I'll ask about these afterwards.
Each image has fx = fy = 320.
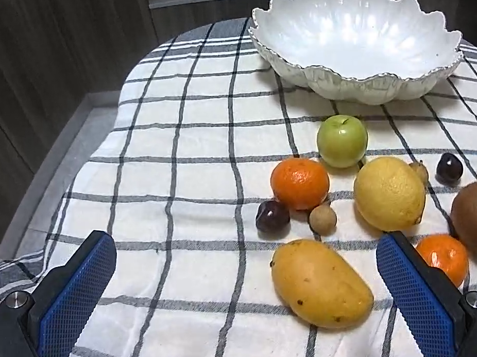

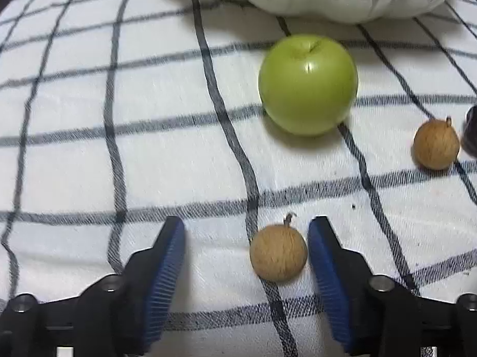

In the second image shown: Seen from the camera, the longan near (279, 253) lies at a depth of 11 cm.
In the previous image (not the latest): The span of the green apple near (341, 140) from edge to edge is 5 cm.
